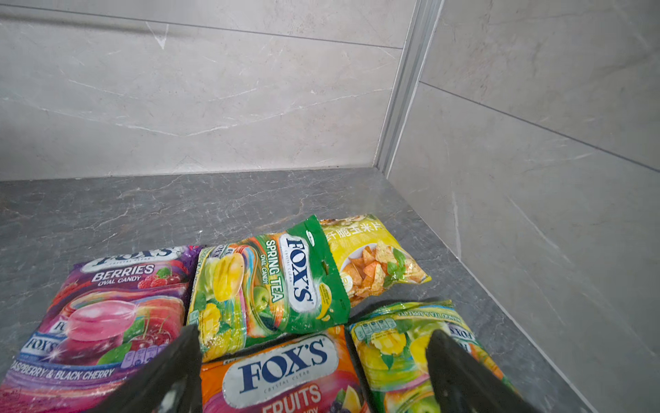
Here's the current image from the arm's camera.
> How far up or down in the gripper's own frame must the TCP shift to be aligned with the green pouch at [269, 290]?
In the gripper's frame, the vertical correction needed to align with the green pouch at [269, 290] is 8.5 cm down.
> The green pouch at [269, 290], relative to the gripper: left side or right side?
Relative to the gripper, the green pouch at [269, 290] is on the left.
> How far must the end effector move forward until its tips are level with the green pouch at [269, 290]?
The axial distance from the jaws to the green pouch at [269, 290] is 10.9 cm.
